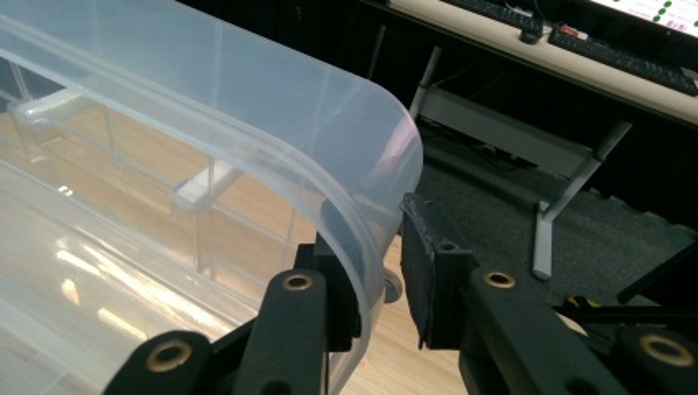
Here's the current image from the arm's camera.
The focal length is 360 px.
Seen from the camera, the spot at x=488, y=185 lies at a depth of 1.8 m.
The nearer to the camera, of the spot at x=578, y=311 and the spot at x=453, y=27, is the spot at x=453, y=27.
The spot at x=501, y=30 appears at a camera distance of 1.1 m.
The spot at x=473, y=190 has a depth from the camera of 1.8 m.
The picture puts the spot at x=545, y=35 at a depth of 1.2 m.
